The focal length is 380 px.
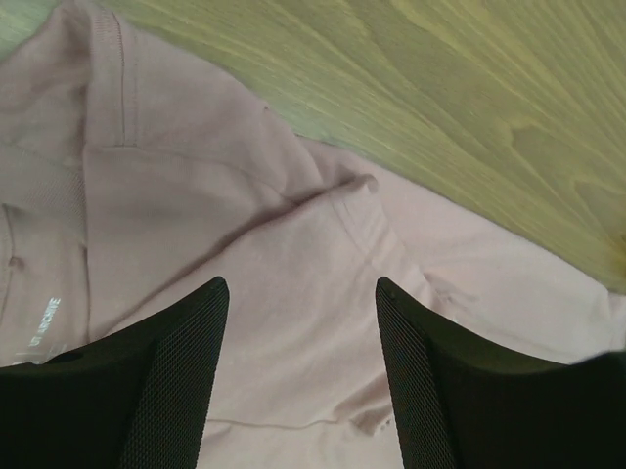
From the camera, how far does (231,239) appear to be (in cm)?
20.4

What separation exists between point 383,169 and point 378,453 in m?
0.255

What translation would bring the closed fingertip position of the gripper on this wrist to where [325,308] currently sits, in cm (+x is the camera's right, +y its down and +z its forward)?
(1.3, 2.6, 9.7)

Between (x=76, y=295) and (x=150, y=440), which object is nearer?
(x=150, y=440)

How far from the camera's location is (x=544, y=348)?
40.7cm

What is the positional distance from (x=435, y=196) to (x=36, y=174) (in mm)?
220

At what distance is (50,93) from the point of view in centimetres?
15.0

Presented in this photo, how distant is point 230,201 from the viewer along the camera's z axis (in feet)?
0.635

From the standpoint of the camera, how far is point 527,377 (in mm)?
42

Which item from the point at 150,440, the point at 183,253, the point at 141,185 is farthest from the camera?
the point at 183,253

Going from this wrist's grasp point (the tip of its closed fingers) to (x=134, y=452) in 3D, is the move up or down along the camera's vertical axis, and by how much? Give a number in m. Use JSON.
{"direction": "down", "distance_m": 0.024}

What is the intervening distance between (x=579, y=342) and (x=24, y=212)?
1.749 feet

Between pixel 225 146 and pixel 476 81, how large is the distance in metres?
0.170

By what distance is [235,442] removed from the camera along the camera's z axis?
25.6cm

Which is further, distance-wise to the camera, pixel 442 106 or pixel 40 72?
pixel 442 106

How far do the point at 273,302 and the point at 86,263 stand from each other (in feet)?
0.329

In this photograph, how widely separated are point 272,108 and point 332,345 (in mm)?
158

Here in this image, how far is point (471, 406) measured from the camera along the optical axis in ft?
0.190

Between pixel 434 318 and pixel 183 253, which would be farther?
pixel 183 253

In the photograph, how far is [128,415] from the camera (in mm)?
72

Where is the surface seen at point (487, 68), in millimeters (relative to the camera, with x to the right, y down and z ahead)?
(111, -110, 246)

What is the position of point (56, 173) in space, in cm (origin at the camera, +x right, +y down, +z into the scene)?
(-10.8, -2.7, 15.8)

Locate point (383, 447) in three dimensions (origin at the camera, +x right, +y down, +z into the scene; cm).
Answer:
(6.0, 18.4, 33.6)

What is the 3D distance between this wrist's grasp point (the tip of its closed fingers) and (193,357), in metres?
0.052

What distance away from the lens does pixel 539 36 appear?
25.7 cm

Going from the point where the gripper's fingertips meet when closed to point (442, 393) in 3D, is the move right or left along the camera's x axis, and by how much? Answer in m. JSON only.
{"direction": "right", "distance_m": 0.030}

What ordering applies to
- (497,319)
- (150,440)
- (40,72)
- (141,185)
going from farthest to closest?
(497,319)
(141,185)
(40,72)
(150,440)
